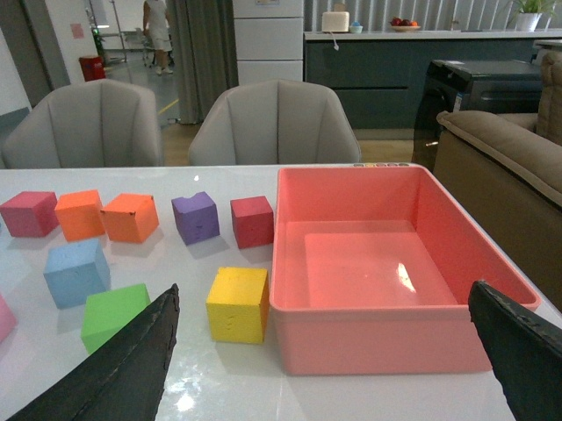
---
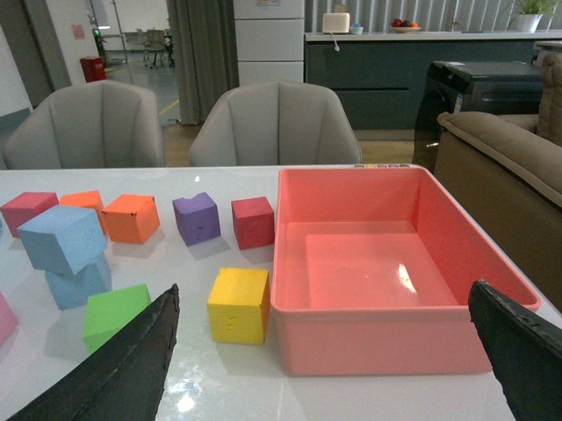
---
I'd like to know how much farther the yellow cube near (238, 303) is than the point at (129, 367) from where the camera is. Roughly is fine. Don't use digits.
thirty centimetres

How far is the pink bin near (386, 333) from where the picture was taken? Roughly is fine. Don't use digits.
thirty-three centimetres

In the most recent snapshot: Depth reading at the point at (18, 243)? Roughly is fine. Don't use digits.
sixty centimetres

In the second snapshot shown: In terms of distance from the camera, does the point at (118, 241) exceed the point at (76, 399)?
yes

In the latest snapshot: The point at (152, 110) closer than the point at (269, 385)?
no

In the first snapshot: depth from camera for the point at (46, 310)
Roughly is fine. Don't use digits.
forty-six centimetres

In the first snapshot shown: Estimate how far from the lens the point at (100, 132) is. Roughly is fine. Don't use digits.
one hundred nine centimetres

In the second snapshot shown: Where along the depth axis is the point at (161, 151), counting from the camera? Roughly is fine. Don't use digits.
one hundred two centimetres

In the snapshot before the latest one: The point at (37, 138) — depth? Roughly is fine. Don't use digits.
one hundred four centimetres

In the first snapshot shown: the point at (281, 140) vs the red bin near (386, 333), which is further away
the point at (281, 140)

